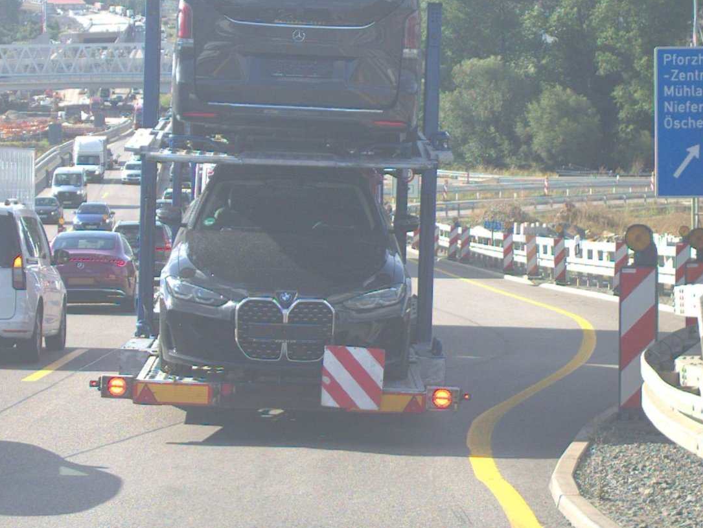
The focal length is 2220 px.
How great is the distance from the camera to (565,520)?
39.6ft

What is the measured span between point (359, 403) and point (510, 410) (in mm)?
4669

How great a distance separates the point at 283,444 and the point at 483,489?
8.63 feet

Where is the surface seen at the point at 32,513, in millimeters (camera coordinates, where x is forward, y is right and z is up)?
(12229, -1762, -1371)

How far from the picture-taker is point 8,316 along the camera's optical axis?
24.0 m

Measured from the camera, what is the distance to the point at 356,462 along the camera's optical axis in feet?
49.0

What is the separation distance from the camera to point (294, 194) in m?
17.3

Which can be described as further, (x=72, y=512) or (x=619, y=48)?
(x=619, y=48)

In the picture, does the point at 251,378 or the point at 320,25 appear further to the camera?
the point at 251,378

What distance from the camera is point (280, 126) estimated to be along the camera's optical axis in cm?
1596

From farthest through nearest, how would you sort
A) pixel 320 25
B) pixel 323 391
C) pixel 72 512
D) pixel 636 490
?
pixel 323 391
pixel 320 25
pixel 636 490
pixel 72 512

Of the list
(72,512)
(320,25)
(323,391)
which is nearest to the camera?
(72,512)

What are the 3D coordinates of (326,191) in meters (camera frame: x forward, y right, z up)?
(17.24, -0.19, 0.56)

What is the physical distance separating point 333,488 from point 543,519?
1814 mm

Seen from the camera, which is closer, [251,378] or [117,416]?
[251,378]

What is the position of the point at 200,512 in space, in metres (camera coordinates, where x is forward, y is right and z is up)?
(12.28, -0.84, -1.36)

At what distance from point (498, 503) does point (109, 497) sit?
2.28 m

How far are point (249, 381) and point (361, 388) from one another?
1.87 meters

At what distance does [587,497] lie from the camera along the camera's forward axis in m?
12.5

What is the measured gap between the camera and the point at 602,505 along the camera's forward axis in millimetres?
12187

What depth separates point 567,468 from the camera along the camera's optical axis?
49.0 feet

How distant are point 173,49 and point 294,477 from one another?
5789 mm

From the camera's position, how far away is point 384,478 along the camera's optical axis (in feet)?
46.4
